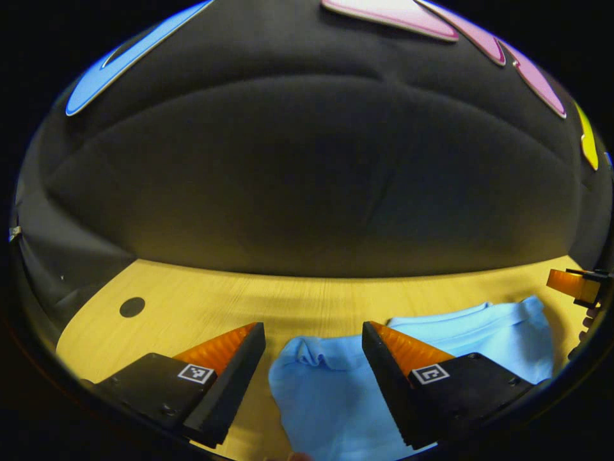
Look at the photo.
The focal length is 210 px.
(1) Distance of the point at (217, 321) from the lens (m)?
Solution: Approximately 0.185 metres.
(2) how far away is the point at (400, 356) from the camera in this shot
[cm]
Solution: The depth is 7.9 centimetres.
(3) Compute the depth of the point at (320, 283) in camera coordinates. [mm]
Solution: Around 244 millimetres.
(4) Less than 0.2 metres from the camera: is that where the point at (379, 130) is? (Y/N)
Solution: Y
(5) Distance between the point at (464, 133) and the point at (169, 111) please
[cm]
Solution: 22.9 centimetres or so.
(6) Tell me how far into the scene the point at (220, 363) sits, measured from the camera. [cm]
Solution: Roughly 7.4 centimetres.
